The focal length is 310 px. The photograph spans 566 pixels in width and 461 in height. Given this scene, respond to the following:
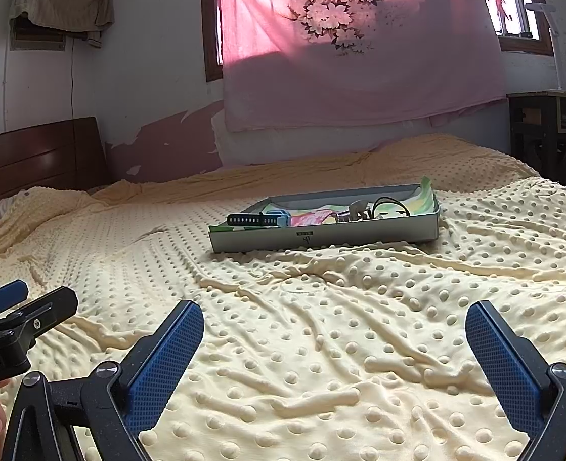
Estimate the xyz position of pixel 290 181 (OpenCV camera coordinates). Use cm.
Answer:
(2.7, -19.7, 124.4)

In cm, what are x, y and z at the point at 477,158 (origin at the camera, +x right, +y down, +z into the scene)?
(51.9, -19.2, 70.6)

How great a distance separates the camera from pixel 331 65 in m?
1.25

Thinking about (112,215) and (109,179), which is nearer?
(112,215)

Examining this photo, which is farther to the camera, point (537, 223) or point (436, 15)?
point (436, 15)

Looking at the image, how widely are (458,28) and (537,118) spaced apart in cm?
53.6

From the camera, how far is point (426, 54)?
108.6 cm

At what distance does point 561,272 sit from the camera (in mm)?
214

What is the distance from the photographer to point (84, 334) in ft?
0.94

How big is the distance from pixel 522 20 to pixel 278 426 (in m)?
1.79

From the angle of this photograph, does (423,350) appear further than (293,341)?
No

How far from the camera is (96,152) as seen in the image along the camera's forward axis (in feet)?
5.46

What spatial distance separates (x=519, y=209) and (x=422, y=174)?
0.42 m

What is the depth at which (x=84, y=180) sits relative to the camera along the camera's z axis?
1.57m

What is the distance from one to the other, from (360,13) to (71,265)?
1423mm

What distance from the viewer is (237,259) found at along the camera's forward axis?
452 mm

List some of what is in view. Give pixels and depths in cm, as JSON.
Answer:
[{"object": "shallow grey box", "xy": [324, 238], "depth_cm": 41.6}, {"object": "blue strap", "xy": [261, 221], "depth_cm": 45.7}, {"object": "metal trinket", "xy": [356, 210], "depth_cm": 44.5}]

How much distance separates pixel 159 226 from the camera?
2.252 ft
